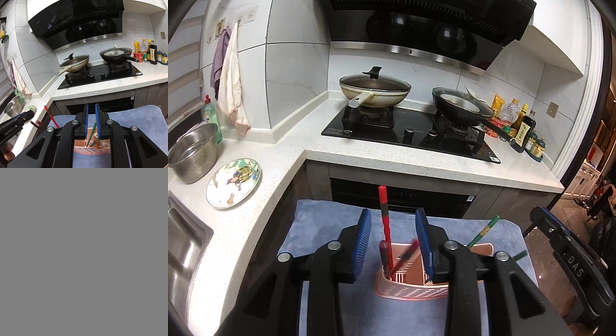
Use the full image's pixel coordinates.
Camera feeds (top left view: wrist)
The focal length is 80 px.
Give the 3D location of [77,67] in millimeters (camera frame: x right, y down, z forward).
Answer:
(-63, -145, 703)

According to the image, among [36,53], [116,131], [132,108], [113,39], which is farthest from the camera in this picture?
[113,39]

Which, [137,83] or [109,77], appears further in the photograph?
[109,77]

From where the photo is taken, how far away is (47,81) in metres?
0.814

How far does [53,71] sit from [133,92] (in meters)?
0.899

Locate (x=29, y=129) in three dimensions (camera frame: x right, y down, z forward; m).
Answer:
(-0.363, 0.283, 0.363)

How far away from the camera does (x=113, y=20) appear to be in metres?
0.581

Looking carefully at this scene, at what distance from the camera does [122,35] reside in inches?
30.29

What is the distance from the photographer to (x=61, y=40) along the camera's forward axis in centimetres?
82.7

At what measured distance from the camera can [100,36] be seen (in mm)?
782

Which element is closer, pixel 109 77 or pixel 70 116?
pixel 70 116

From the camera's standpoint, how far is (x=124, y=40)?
2.603 ft

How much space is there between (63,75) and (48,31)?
594 millimetres

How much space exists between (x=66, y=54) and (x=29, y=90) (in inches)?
25.79

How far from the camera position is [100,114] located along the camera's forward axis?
0.090 meters

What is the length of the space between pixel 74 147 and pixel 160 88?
71.9 cm

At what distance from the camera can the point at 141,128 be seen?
0.247 meters

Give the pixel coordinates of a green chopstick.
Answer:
(93, 130)
